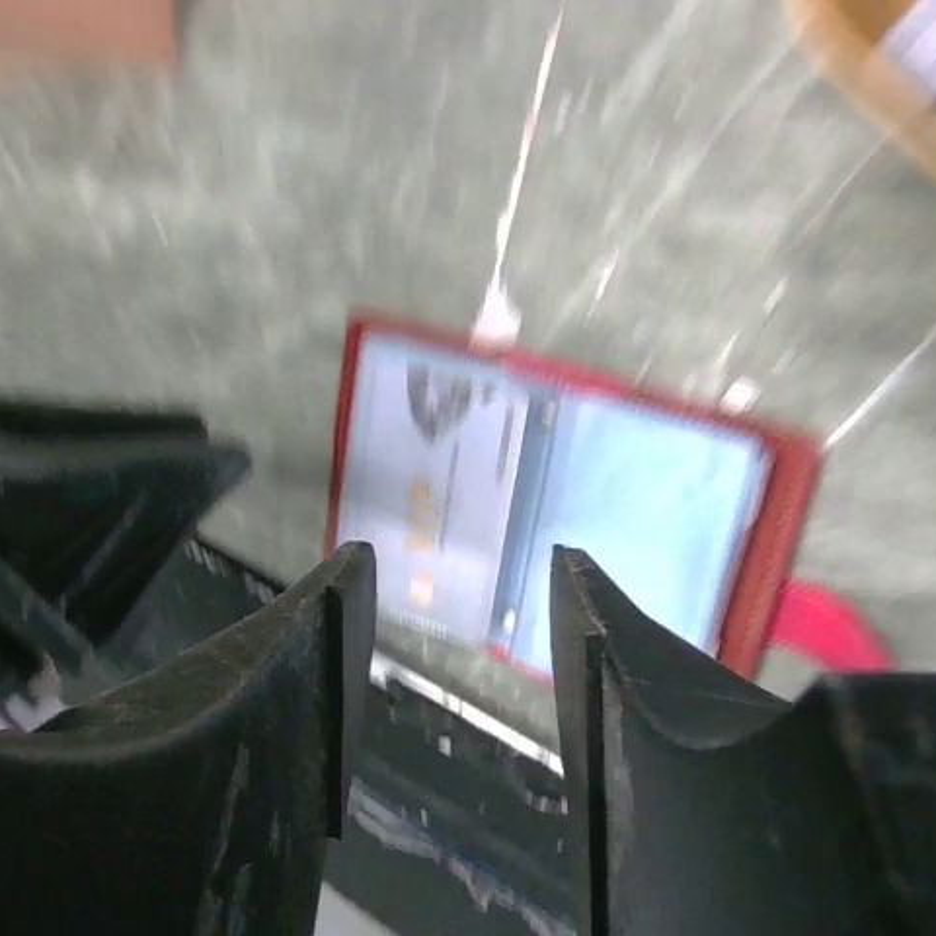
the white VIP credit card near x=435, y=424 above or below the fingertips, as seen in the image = above
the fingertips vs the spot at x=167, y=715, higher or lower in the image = higher
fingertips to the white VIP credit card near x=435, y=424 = 0.13 m
